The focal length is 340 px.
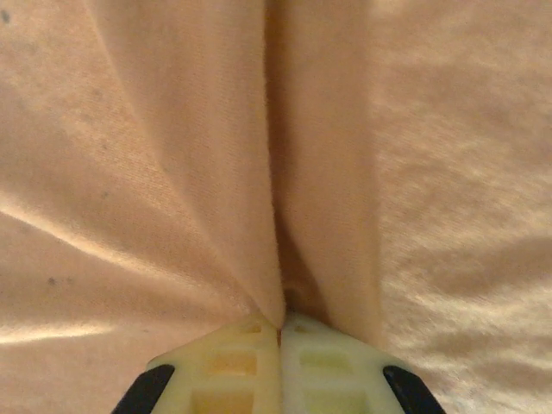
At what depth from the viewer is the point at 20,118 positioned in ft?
0.296

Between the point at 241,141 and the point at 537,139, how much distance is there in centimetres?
6.2

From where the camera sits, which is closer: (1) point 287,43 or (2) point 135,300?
(1) point 287,43

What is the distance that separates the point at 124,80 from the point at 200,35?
23 millimetres

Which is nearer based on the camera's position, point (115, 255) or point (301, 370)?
point (301, 370)

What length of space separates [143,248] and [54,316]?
0.145ft

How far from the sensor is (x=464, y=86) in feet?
0.221

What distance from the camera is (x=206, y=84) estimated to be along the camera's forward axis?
7.8 cm

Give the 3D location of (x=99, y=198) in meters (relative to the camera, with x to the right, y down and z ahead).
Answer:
(-0.048, -0.002, 0.093)

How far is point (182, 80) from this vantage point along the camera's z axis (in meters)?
0.080

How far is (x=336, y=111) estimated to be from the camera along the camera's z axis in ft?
0.257

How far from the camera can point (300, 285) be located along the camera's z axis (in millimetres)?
93

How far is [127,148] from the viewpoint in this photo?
0.292 feet

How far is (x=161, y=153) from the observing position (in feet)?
0.284

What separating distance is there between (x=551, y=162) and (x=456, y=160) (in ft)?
0.059

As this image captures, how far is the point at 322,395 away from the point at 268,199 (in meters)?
0.045

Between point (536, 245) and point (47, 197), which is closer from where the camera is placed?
point (536, 245)

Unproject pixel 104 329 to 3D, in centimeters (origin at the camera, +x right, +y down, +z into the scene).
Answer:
(-5.3, 3.9, 10.6)

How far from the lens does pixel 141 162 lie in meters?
0.090

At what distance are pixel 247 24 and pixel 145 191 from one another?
0.050 m

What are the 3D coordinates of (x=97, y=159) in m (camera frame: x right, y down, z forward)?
(-0.047, -0.013, 0.090)
